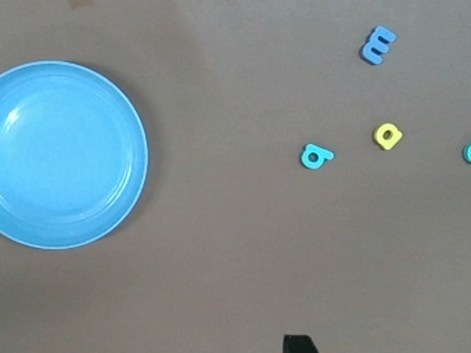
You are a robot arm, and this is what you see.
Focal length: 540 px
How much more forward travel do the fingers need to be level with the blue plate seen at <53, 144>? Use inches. 16.3 in
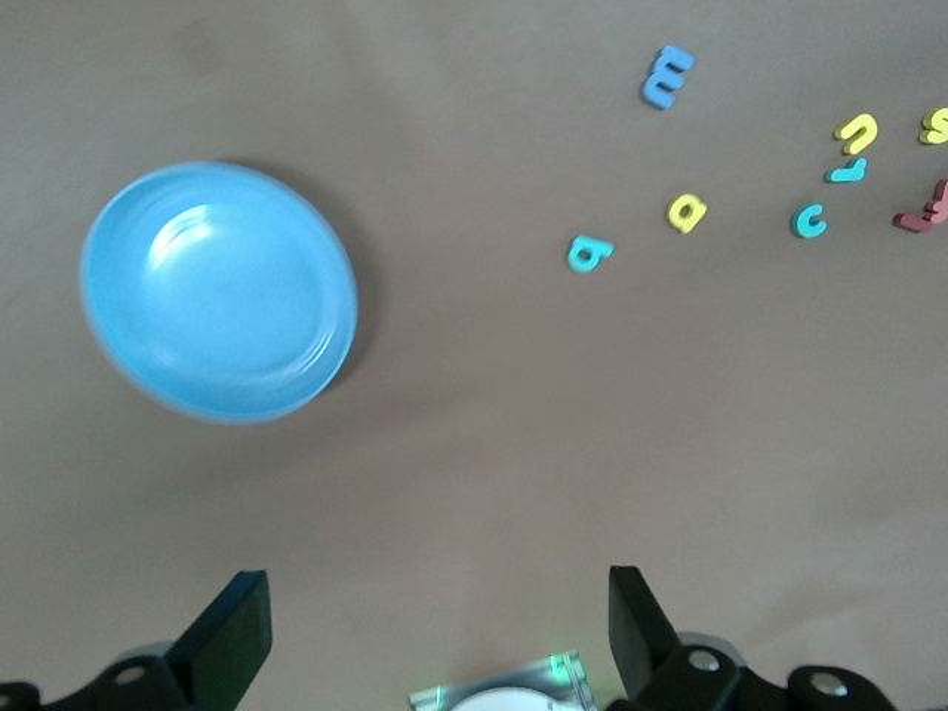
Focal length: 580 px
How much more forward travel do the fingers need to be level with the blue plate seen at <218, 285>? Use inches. 11.4 in
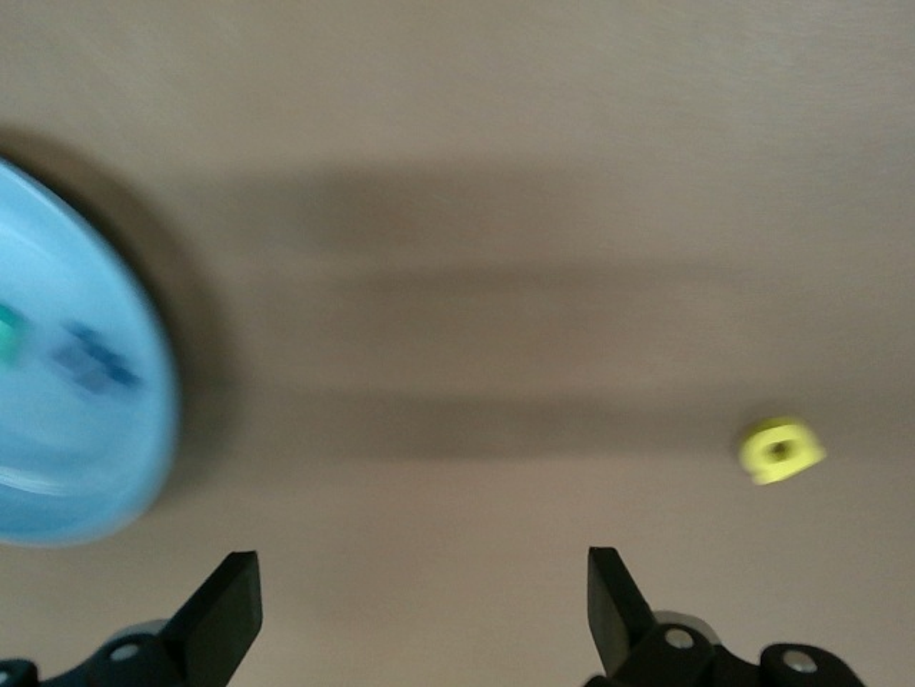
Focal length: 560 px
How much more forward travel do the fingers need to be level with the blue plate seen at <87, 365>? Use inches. 3.7 in
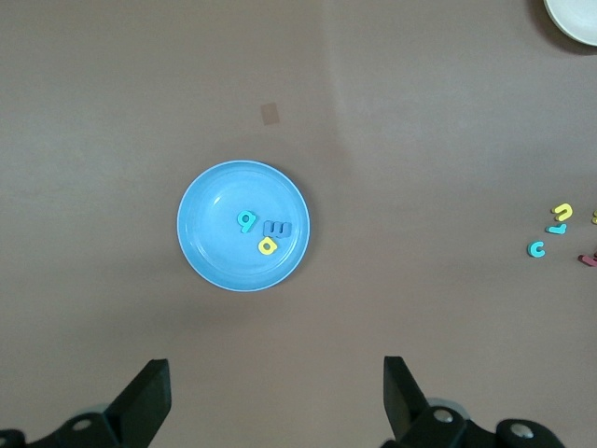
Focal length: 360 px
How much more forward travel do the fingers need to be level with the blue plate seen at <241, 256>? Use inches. 15.7 in
